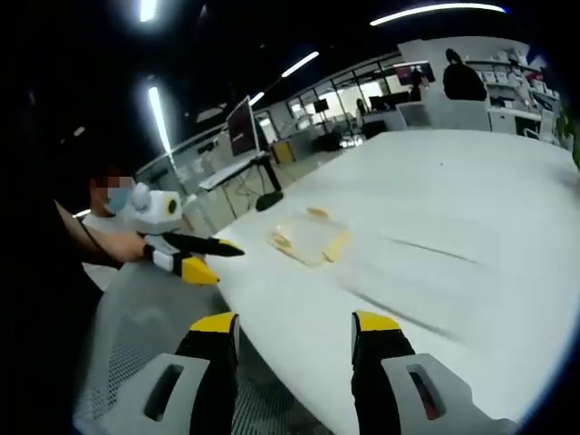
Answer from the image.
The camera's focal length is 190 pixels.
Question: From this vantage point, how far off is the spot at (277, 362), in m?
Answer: That's 0.175 m.

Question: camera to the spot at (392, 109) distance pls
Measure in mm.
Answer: It's about 3468 mm away.

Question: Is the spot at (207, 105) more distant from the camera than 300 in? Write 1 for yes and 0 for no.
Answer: 0

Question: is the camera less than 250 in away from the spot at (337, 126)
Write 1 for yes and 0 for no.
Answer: 1

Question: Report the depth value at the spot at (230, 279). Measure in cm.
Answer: Roughly 34.6 cm.

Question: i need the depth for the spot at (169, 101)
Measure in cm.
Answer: About 292.3 cm from the camera.

